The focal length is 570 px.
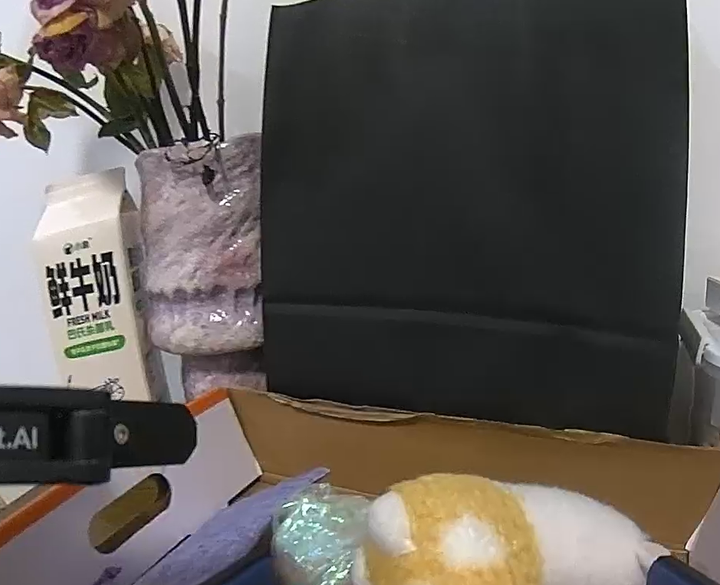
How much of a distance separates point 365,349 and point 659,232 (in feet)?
0.588

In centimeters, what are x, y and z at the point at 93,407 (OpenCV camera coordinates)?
(-6.6, 2.4, 12.8)

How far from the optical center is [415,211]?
12.33 inches

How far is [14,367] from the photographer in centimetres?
76.3

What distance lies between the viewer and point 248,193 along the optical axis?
1.220ft

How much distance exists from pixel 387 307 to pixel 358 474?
0.107 m

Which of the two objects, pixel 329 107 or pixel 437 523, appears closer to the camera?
pixel 437 523

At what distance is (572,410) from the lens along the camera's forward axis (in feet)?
0.921

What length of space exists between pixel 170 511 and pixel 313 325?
0.143 m

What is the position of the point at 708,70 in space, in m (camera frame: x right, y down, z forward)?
(0.218, -0.164, 0.311)

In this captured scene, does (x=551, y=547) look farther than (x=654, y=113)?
No

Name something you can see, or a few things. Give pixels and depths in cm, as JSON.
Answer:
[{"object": "plush toy", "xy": [461, 579], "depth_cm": 15.0}]

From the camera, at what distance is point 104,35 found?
0.301 m

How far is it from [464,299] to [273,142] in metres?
0.155

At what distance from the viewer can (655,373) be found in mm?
254

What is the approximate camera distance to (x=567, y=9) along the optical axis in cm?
25.0

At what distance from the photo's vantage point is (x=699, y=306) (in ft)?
1.104

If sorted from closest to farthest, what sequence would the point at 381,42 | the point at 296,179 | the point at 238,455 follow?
1. the point at 381,42
2. the point at 296,179
3. the point at 238,455
